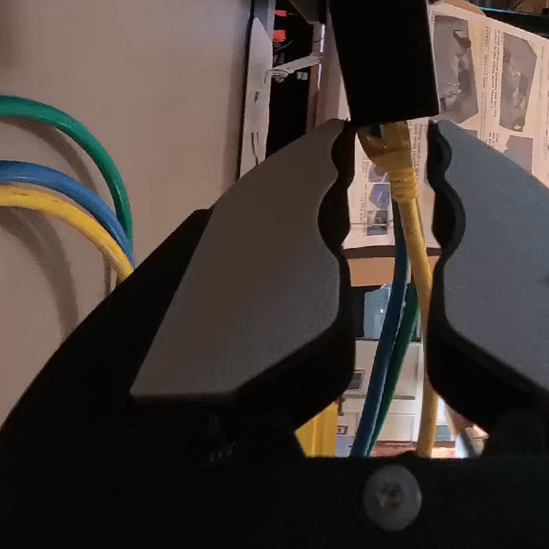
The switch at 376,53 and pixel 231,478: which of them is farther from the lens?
The switch at 376,53.
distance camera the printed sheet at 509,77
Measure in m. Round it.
0.55 m.
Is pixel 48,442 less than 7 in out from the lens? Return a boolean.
True
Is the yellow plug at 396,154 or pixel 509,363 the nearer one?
Pixel 509,363.
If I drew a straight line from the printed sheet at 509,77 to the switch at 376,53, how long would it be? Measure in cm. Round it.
56 cm.
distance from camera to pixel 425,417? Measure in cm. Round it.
16 cm.
